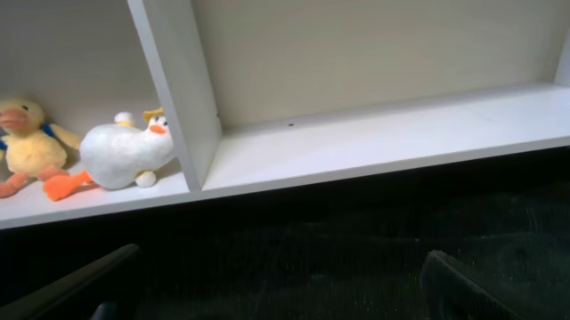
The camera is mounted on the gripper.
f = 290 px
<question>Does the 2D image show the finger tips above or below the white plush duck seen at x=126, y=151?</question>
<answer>below</answer>
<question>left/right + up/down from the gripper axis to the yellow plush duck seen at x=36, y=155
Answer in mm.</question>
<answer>left by 341 millimeters, down by 104 millimeters</answer>
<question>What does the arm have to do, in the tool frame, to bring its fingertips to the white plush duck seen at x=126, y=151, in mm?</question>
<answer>left by 186 millimeters, down by 73 millimeters, forward by 224 millimeters</answer>
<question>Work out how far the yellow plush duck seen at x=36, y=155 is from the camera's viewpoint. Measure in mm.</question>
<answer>394 millimeters</answer>
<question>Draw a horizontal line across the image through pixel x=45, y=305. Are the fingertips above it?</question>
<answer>yes</answer>
